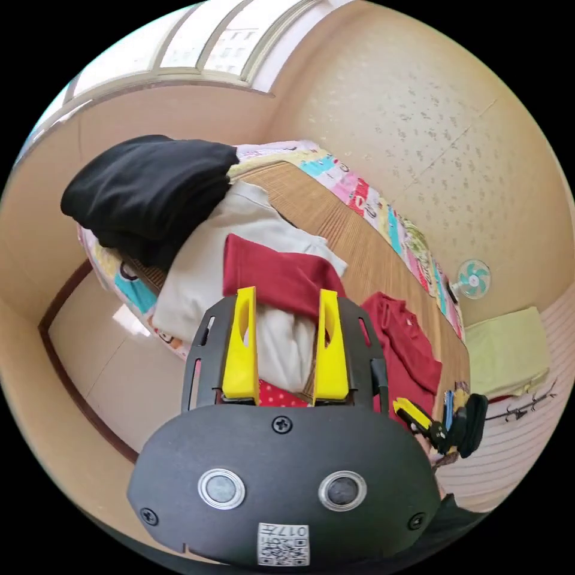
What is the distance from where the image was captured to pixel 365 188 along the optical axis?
123.5 cm

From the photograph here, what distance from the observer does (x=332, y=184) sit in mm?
919

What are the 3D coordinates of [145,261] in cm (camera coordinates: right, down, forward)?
(-27.6, -6.3, 24.9)

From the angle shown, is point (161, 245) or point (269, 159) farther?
point (269, 159)

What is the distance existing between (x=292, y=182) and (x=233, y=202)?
0.53 meters

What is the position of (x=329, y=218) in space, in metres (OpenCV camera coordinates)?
(0.175, -0.343, 0.702)

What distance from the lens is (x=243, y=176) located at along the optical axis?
57.4 centimetres

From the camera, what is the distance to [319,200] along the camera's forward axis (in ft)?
2.42

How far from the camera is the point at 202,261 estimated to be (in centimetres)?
26.1

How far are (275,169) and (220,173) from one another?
57.8 cm

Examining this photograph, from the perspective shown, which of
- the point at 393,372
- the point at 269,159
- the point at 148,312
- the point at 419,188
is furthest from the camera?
the point at 419,188

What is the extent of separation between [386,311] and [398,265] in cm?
50.0

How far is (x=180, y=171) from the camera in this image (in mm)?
194

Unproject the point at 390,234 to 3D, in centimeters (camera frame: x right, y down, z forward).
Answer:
(70.8, -42.3, 102.1)

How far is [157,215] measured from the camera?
185 mm

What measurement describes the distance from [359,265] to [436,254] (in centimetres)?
156.4

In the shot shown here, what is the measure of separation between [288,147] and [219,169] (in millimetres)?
1069

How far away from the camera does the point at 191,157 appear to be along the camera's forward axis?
212 millimetres

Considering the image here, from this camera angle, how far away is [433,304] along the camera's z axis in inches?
36.77

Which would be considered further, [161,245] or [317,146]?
[317,146]

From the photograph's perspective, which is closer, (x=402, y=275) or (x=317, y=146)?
(x=402, y=275)

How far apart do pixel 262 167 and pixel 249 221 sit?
1.865ft

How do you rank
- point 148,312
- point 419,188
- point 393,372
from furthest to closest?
point 419,188, point 393,372, point 148,312
